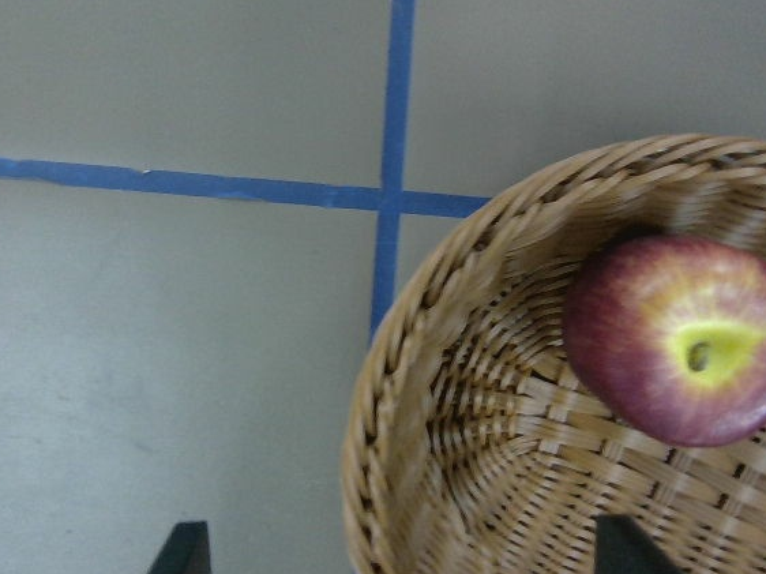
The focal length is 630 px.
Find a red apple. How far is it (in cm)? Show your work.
Location: (673, 318)
Edges: (673, 236), (673, 443)
Size in pixels = 443 - 236 = 207 px
Physical size ≈ 7.1 cm
Depth = focal length * physical size / size in pixels = 630 * 7.1 / 207 = 21.6 cm
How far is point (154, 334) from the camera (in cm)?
28.9
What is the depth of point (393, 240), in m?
0.281
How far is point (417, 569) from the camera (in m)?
0.257
